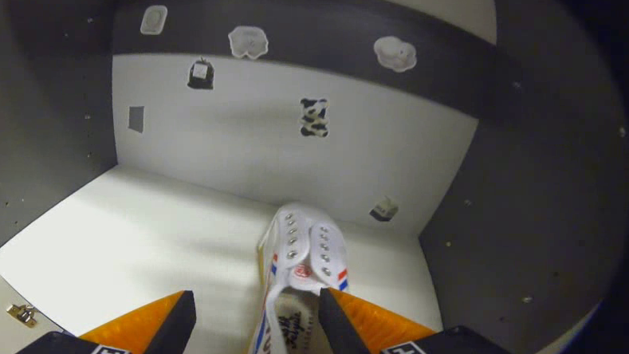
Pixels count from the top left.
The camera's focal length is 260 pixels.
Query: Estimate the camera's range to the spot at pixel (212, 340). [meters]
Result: The range from the camera to the spot at pixel (212, 340) is 0.146 m.
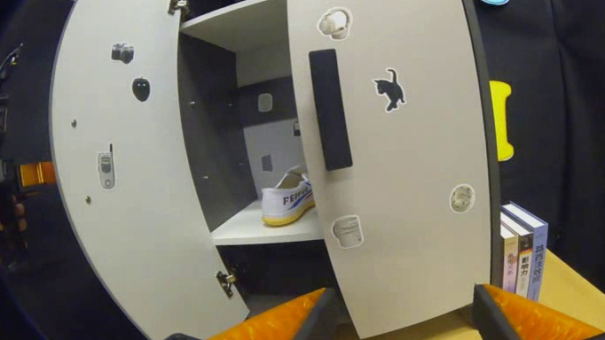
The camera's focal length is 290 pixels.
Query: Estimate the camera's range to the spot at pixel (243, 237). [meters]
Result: The range from the camera to the spot at pixel (243, 237) is 0.470 m.
